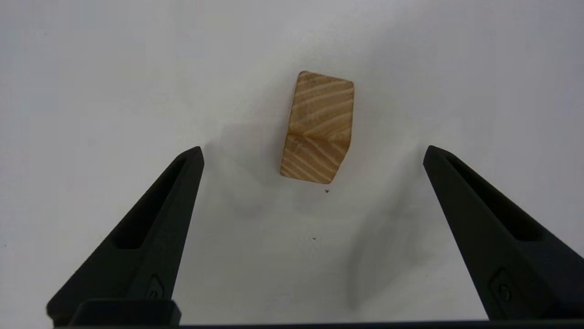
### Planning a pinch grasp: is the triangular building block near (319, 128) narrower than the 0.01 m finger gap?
No.

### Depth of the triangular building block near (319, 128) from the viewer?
About 11 cm.

